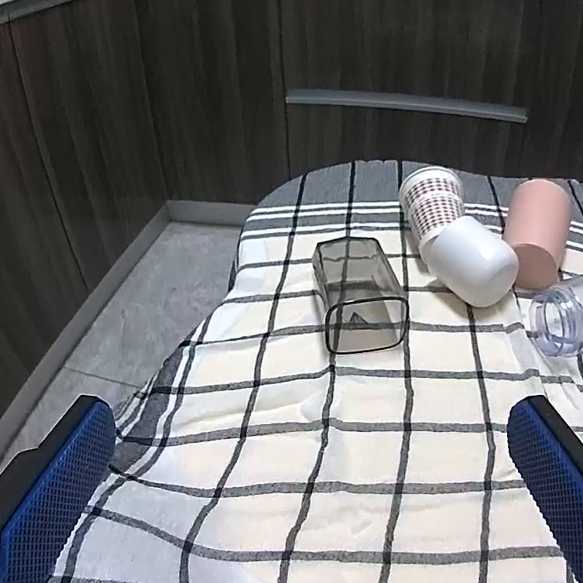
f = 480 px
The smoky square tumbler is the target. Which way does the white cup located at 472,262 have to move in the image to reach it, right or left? left
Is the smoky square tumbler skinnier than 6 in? yes
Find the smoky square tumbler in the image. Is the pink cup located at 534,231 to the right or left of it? right
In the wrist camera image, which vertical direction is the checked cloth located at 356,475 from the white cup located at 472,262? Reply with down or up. down
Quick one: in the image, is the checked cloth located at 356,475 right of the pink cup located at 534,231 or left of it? left
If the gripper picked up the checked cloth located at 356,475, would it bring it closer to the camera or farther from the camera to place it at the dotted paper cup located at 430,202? farther
